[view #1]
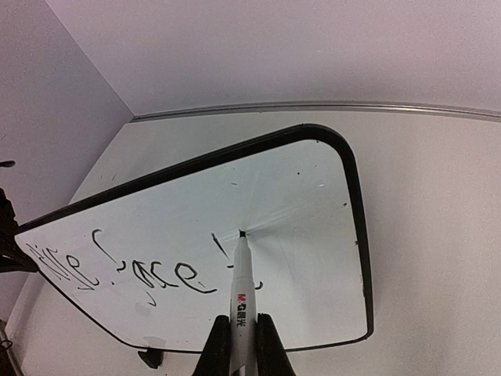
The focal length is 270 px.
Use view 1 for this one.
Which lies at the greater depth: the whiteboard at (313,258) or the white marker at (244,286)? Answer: whiteboard
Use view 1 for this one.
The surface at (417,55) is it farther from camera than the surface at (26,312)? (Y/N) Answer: N
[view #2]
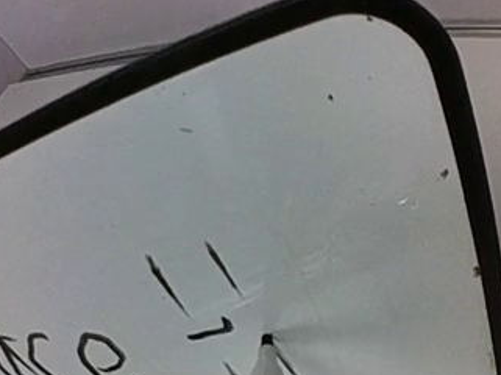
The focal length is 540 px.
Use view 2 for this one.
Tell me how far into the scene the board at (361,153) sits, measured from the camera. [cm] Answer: 10.7
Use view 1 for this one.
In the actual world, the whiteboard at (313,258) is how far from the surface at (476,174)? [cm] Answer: 29.1
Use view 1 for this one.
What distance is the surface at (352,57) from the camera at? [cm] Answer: 38.7
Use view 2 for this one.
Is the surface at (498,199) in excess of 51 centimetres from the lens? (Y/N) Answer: N
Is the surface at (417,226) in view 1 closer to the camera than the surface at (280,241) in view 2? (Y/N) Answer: N
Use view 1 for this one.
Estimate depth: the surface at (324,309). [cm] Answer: 17.9
